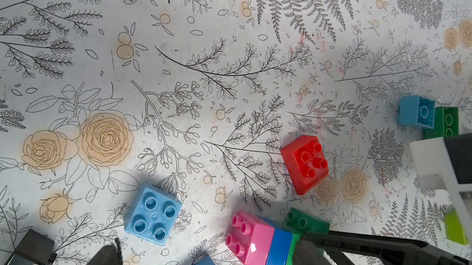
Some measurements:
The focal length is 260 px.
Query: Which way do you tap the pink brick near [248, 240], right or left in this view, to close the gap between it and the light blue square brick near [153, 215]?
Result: Left
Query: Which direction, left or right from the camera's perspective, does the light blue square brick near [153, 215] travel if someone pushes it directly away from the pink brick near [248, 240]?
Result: Left
